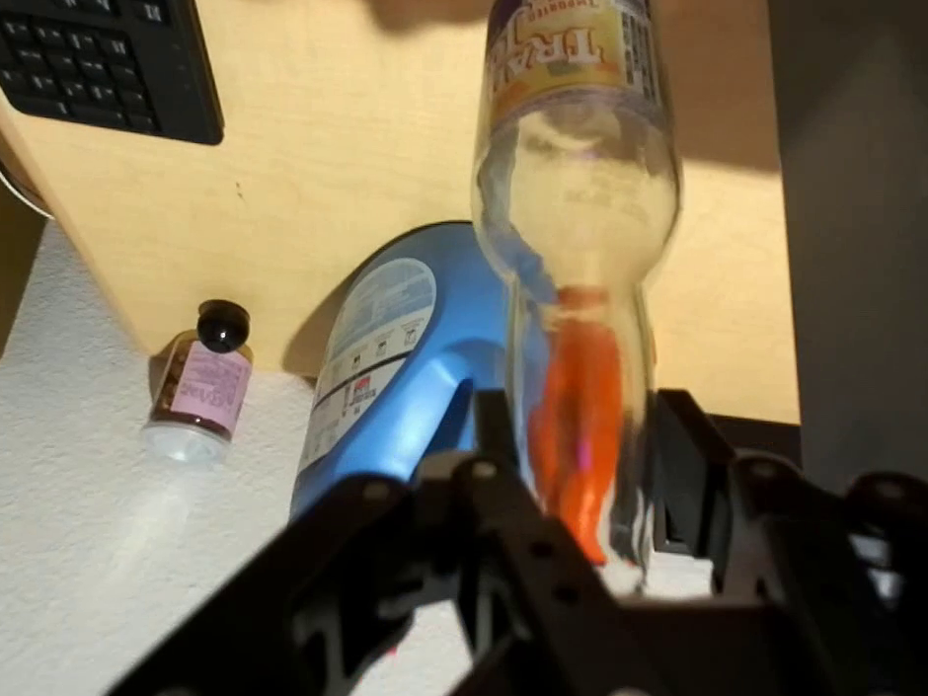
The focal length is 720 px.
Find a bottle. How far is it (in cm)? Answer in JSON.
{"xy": [197, 403], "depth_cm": 69.6}
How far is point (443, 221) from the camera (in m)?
0.56
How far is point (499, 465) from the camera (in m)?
0.13
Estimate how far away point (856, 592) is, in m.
0.09
